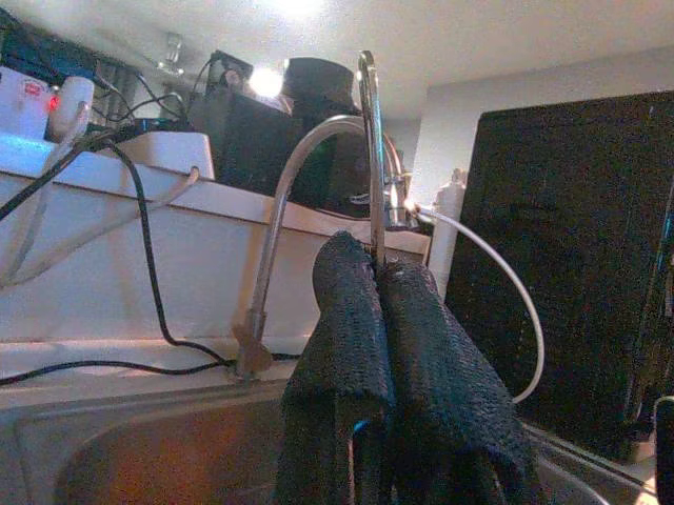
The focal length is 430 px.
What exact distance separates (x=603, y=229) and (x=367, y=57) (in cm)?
56.2

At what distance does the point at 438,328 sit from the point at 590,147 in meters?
0.621

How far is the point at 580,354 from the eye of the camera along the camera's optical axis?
56.4 cm

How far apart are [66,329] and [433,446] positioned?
498mm

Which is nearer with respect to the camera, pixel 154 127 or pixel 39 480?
pixel 39 480

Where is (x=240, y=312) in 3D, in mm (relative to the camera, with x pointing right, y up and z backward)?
(-138, -76, -598)

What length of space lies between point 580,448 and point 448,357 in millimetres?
623

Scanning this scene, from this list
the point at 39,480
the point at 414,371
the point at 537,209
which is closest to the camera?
the point at 414,371

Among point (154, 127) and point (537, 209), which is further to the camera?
point (537, 209)

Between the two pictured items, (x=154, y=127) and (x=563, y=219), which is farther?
(x=563, y=219)

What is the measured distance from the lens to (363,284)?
79 millimetres

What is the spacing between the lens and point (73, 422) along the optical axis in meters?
0.378

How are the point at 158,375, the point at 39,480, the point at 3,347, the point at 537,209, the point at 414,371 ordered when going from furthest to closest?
the point at 537,209 → the point at 158,375 → the point at 3,347 → the point at 39,480 → the point at 414,371

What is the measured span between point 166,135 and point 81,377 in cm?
27.1

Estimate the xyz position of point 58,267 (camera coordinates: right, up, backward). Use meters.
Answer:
(-0.284, -0.008, -0.428)

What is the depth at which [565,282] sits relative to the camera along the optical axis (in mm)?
582

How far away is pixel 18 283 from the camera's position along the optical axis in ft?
1.344

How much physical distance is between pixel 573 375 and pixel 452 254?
0.840ft

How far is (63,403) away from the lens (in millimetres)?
399

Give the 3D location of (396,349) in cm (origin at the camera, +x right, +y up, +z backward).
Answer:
(0.9, -1.4, -6.8)

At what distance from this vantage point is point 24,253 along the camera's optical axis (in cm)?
39.1

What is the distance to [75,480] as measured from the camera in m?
0.330

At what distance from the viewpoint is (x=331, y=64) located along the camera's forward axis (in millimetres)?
772
